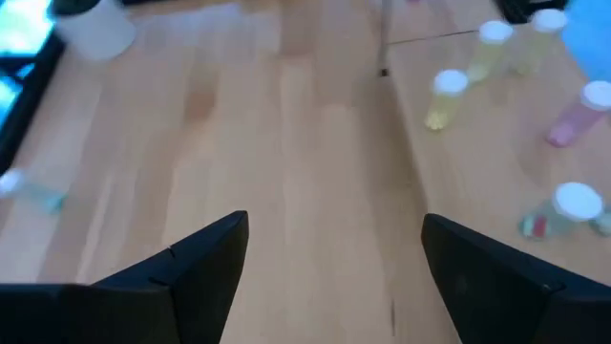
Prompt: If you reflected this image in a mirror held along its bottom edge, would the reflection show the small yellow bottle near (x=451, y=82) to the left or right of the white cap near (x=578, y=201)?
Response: left

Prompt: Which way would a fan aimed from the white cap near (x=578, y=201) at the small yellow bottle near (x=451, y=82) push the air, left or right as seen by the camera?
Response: left

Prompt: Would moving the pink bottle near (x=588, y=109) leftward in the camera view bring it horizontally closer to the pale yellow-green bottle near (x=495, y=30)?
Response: yes

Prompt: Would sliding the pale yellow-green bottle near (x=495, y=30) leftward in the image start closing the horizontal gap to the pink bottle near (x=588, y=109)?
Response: no

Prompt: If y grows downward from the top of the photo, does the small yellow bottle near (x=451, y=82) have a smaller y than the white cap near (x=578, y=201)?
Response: yes

